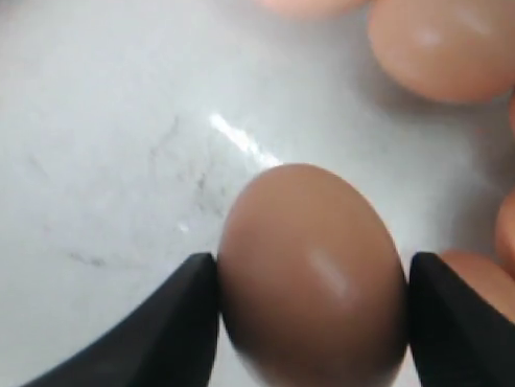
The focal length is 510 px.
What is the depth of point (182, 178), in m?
0.182
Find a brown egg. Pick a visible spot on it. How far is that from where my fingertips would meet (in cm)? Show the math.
Where the fingertips would meet: at (313, 292), depth: about 12.0 cm
Brown egg: at (313, 280), depth: about 10.1 cm
Ahead = object depth - fingertip depth = 10.1 - 12.0 = -1.9 cm
Right of the fingertips: about 0.0 cm
Down from the fingertips: about -0.7 cm
Distance = sqrt(ahead^2 + right^2 + down^2) = sqrt((-1.9)^2 + 0.0^2 + (-0.7)^2) = 2.0 cm
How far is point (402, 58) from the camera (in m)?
0.164
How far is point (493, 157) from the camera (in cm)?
20.8
